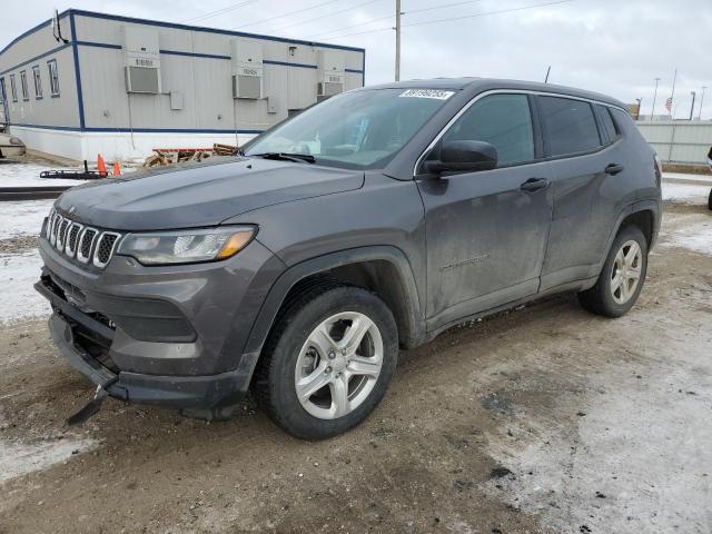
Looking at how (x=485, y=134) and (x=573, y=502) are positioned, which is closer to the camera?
(x=573, y=502)

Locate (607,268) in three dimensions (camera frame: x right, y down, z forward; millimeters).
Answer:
(2020, 13, 4496)

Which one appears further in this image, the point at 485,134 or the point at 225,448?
the point at 485,134

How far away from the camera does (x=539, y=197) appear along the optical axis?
364 centimetres

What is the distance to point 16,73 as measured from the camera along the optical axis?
89.5ft

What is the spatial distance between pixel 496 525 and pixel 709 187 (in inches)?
679

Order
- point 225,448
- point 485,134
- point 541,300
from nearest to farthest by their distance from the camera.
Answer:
point 225,448 → point 485,134 → point 541,300

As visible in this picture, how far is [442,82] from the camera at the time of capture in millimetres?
3631

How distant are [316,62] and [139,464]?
83.9ft

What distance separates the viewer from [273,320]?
253 cm

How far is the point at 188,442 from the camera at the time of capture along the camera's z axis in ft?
9.48

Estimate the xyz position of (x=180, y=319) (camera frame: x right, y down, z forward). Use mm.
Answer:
(-728, 220, 2330)

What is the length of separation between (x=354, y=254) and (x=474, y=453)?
118 cm

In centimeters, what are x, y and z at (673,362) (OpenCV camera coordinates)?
(224, 67, 396)

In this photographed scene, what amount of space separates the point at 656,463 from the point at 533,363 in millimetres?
1203

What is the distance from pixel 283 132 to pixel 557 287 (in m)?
2.26

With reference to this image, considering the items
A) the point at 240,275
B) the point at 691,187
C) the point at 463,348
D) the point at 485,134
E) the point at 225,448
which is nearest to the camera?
the point at 240,275

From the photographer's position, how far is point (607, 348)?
4.19m

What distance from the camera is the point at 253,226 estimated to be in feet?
7.96

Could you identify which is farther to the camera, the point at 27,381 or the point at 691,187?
the point at 691,187

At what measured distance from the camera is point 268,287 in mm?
2447

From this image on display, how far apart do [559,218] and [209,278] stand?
2.52 metres

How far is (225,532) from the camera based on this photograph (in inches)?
89.5
